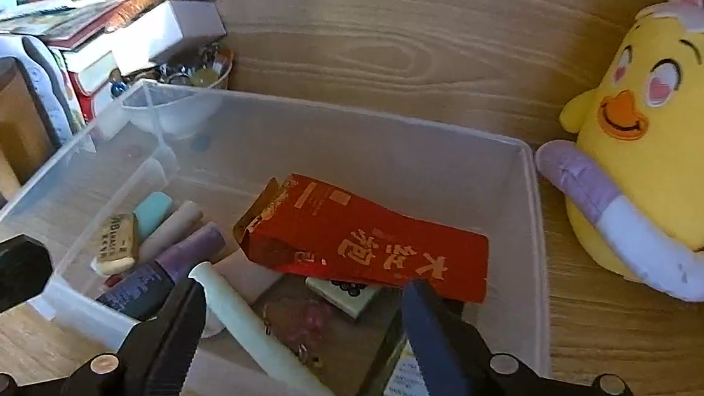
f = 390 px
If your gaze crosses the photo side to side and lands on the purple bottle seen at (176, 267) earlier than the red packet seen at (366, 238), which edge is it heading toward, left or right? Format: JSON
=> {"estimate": "right"}
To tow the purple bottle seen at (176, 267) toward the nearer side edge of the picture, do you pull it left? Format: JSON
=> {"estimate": "yes"}
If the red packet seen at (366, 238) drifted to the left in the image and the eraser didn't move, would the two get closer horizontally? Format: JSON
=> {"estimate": "yes"}
